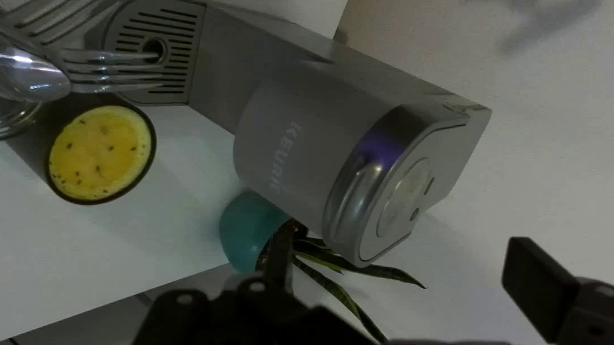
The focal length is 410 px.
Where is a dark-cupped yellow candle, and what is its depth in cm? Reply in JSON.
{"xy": [99, 153], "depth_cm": 32.8}
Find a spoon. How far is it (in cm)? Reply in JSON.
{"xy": [19, 76], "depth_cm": 21.5}
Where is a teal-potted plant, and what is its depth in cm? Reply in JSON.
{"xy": [252, 219], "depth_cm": 64.3}
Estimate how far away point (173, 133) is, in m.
0.497
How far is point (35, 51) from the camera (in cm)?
20.4
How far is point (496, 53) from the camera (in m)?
0.782
